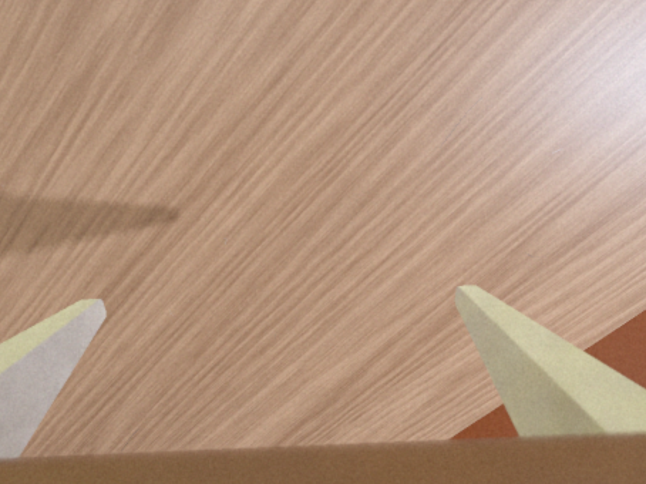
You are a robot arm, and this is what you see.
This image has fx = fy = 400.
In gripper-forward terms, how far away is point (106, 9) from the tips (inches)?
3.6 inches
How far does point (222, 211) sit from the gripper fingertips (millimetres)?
99 millimetres
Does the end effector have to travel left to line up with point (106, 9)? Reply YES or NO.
YES
